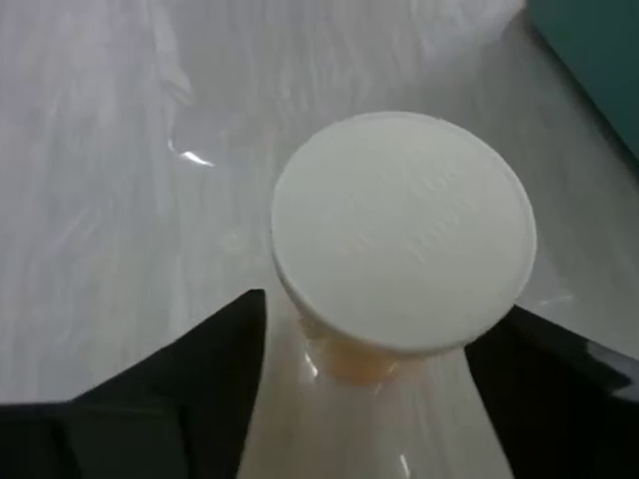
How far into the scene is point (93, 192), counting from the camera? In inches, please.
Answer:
5.6
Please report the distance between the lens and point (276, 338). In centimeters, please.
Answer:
12.4
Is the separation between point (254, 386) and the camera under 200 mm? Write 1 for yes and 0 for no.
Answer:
1
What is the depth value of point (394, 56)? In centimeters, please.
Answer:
17.0
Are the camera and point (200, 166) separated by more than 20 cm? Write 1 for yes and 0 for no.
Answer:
0
